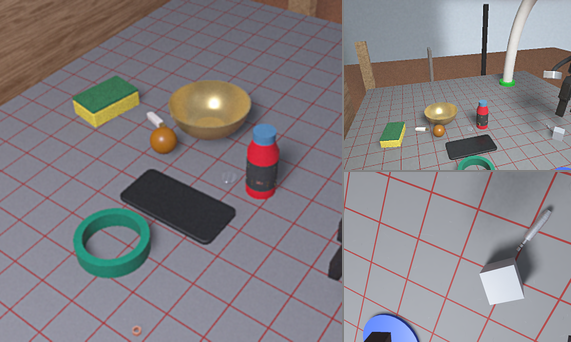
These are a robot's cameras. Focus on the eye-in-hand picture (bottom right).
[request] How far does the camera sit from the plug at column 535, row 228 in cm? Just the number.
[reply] 16.9
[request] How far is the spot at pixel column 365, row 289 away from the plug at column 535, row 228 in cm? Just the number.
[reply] 21.7
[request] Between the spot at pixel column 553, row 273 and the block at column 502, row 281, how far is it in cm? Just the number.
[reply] 5.4
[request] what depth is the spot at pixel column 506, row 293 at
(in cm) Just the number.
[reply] 16.6
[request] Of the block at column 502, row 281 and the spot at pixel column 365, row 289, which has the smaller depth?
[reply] block at column 502, row 281
